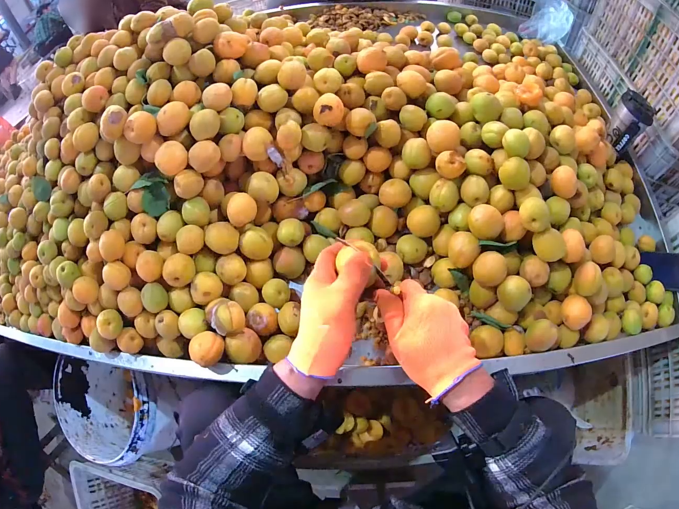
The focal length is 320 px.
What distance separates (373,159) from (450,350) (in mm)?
313

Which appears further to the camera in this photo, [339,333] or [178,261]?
[178,261]

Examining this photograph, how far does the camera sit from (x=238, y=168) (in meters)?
0.487

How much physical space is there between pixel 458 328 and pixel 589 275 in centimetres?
24.4

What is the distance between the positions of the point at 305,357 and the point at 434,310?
0.440ft

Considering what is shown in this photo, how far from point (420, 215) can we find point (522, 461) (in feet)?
1.173

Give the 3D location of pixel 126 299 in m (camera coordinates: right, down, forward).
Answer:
(-0.323, 0.063, 0.404)

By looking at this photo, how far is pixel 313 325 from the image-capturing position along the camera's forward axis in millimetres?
307

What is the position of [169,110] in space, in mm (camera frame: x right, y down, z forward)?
(-241, -206, 376)

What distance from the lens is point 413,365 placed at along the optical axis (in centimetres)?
29.7

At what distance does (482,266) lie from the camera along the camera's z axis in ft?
1.322

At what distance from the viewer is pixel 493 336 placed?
0.400 m

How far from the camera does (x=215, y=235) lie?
428 millimetres

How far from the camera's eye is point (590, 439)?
565 mm

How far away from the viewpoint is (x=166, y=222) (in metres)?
0.423

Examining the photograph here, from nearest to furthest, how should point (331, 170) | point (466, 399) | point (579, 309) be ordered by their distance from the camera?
point (466, 399), point (579, 309), point (331, 170)

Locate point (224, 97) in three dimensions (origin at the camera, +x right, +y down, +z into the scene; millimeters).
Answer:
(-165, -225, 400)

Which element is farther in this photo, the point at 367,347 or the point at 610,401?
the point at 610,401

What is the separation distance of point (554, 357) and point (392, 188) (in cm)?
34.8

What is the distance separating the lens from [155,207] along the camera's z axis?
0.422 m

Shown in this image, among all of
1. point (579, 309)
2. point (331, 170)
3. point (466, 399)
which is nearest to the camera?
point (466, 399)

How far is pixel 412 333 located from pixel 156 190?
0.405 meters
